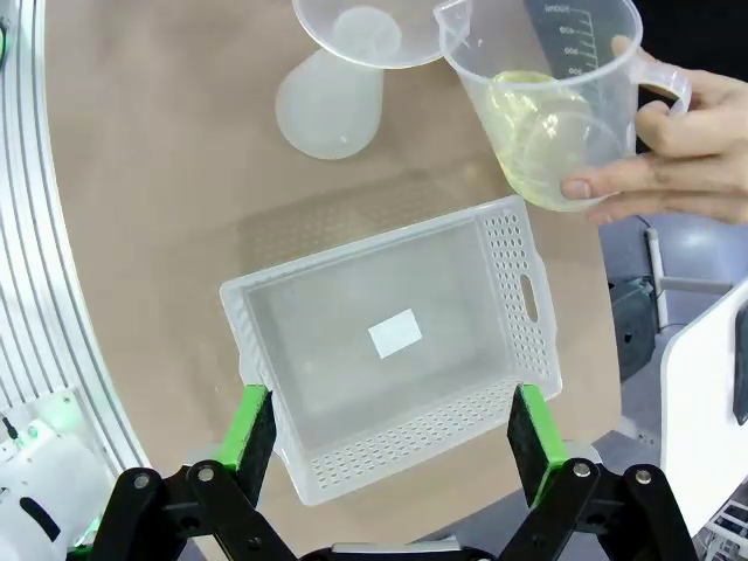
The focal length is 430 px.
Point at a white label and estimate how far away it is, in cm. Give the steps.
Pixel: (399, 332)
Opposite edges: (374, 344), (417, 323)
Apparent size = sqrt((417 - 374)**2 + (344 - 323)**2) = 48 px
True size ~ 5.0 cm
Depth = focal length * true size / apparent size = 430 * 5.0 / 48 = 44.8 cm
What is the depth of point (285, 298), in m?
0.406
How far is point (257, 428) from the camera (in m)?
0.122
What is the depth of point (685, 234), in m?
1.774
